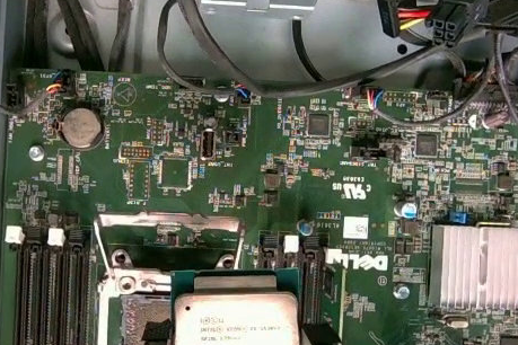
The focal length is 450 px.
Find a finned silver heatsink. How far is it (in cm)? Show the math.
Location: (477, 265)
Endpoints: (477, 228), (477, 309)
Size in pixels = 309 - 228 = 81 px
Real size ≈ 4.2 cm
Depth = focal length · real size / size in pixels = 450 · 4.2 / 81 = 23.3 cm
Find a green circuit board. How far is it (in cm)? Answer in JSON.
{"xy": [189, 148], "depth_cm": 23.2}
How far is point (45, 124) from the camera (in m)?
0.23
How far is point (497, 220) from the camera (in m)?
0.23
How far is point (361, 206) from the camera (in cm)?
23.4
